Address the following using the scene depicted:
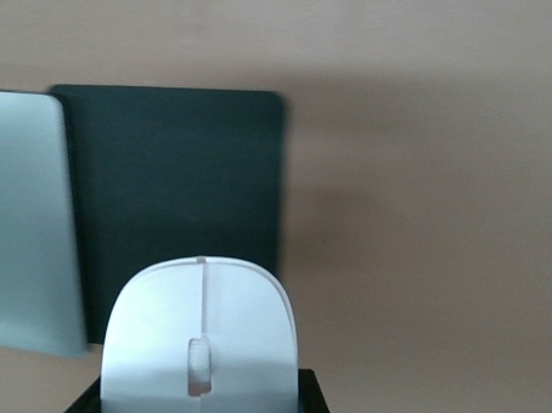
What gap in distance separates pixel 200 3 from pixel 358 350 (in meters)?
0.26

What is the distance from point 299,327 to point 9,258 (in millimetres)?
224

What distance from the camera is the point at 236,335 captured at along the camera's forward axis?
137mm

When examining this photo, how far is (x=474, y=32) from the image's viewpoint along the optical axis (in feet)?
0.88

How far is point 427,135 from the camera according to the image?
0.29m

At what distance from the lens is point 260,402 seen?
0.447 feet

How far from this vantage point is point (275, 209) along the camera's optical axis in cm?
31.4

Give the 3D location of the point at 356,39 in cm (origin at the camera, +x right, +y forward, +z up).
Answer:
(4.5, 27.3, 9.5)

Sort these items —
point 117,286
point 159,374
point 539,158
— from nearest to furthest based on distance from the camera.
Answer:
point 159,374 < point 539,158 < point 117,286

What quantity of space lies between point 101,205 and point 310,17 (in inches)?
7.34

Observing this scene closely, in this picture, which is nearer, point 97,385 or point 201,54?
point 97,385

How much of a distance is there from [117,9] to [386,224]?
0.21m

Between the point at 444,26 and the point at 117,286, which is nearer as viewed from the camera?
the point at 444,26

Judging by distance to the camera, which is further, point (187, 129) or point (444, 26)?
point (187, 129)

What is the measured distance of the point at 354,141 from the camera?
0.968 feet

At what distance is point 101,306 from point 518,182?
0.30 meters

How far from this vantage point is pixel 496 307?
1.074 feet

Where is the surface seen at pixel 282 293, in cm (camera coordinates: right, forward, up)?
(0.2, 14.4, -2.6)

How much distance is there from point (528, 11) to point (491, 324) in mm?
198

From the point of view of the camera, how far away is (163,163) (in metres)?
0.31

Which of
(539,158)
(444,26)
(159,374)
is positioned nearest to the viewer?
(159,374)

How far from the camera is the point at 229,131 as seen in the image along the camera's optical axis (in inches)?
11.72

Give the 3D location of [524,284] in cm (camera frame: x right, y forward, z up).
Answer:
(16.1, 31.9, -5.1)
